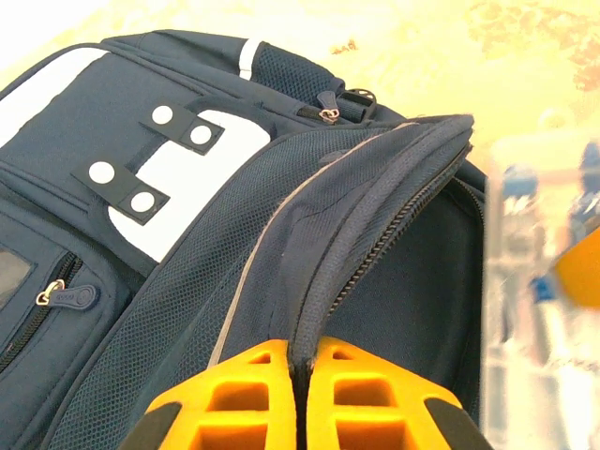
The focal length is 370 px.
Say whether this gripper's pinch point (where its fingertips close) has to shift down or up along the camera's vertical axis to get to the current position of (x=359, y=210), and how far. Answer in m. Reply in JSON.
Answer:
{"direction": "up", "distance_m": 0.037}

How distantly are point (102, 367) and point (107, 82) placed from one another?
20.1 cm

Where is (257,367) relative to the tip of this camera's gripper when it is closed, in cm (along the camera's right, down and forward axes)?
(-0.9, -0.4, -1.9)

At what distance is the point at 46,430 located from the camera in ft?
0.56

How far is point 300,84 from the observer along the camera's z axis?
0.932ft

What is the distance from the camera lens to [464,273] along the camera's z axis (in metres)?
0.20

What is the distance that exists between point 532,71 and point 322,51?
0.644ft

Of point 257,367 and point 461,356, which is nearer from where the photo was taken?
point 257,367

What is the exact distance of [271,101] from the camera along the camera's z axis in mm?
272

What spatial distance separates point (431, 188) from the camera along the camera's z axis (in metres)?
0.10

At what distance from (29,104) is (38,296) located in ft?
0.47

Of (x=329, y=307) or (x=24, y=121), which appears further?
(x=24, y=121)

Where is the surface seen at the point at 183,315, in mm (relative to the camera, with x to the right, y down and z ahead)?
(-55, 46, 179)

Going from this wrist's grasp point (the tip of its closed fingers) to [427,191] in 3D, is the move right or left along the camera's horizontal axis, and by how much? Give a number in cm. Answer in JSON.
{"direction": "right", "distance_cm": 3.6}

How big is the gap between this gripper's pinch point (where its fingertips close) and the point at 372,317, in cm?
10.5

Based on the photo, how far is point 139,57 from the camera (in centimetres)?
27.8

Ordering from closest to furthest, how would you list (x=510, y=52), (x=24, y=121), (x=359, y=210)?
1. (x=359, y=210)
2. (x=24, y=121)
3. (x=510, y=52)

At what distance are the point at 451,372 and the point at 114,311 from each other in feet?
0.59

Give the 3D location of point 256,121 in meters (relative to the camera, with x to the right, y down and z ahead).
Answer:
(-0.027, -0.070, 0.252)

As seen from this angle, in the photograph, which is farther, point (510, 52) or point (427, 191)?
point (510, 52)

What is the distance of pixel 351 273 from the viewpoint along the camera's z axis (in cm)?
8.8

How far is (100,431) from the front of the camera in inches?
6.38

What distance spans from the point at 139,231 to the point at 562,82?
1.218ft

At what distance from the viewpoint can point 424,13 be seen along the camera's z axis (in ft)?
1.23

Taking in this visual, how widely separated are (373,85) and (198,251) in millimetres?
245

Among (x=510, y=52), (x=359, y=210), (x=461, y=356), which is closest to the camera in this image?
(x=359, y=210)

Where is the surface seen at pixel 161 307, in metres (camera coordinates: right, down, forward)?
(-0.067, 0.042, 0.180)
